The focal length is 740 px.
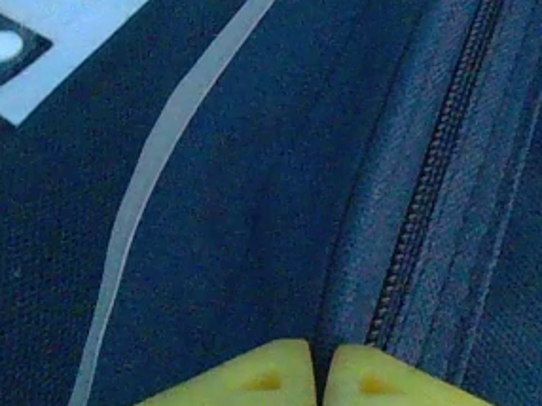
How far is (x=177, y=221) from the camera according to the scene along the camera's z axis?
0.142 meters

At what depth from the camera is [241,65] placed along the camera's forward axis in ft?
0.497

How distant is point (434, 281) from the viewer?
0.339 feet

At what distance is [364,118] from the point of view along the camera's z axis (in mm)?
114

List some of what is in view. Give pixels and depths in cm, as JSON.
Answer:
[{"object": "navy fabric", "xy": [275, 97], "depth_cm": 13.9}]

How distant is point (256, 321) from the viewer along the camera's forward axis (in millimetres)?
115

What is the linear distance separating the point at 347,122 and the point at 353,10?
0.031m

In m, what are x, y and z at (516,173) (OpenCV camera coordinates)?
(0.040, -0.005, 0.117)

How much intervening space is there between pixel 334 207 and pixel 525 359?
3.4 centimetres

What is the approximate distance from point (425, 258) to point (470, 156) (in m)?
0.019

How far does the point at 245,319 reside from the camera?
0.118 m

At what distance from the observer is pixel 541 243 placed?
11.1 centimetres

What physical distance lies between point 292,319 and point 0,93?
210mm

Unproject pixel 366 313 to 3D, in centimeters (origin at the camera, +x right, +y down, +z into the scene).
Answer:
(1.3, 1.4, 9.7)

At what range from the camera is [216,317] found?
0.125 m
